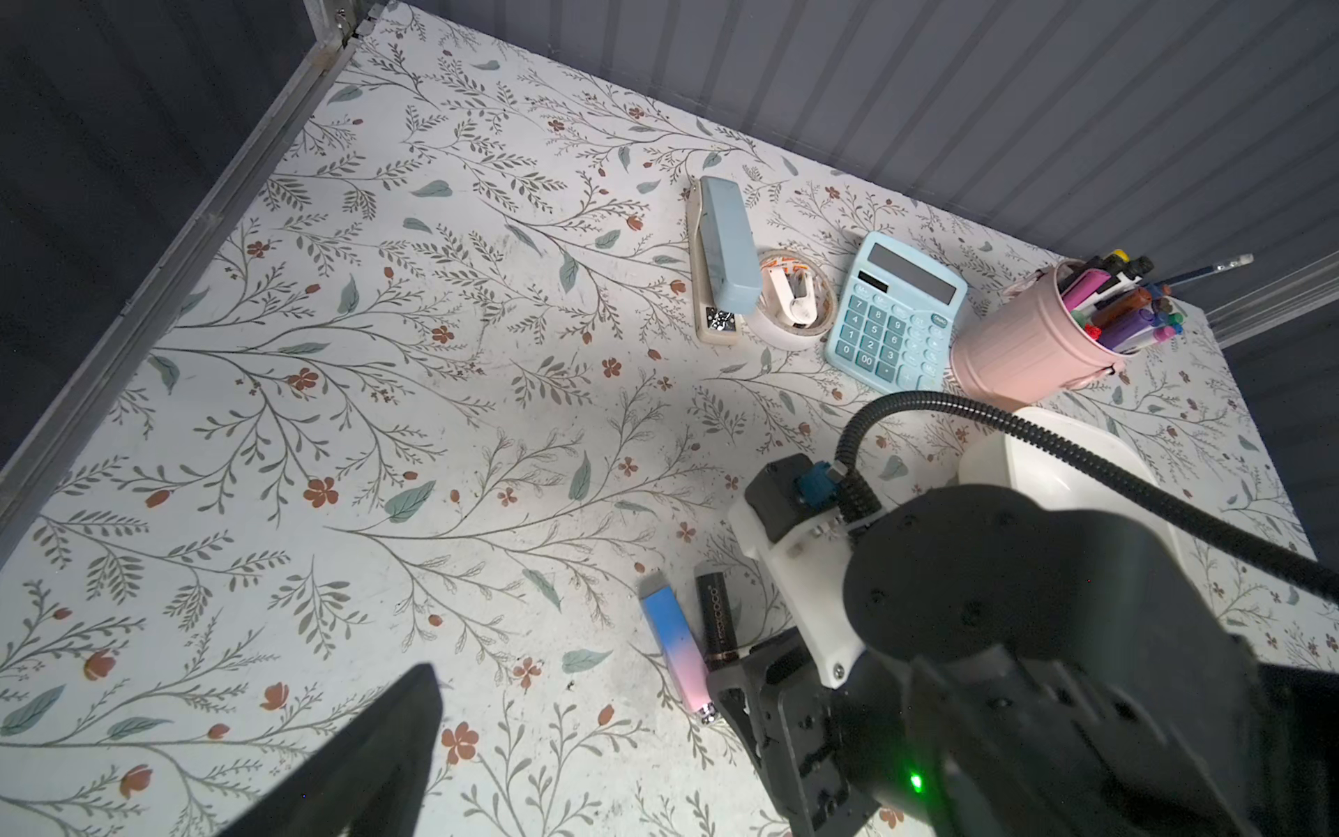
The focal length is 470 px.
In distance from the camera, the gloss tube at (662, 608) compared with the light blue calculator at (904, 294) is closer.
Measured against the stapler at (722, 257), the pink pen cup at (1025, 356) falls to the right in the image.
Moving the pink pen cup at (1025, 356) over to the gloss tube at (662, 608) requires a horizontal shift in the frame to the left.
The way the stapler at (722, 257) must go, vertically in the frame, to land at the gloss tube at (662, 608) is down.
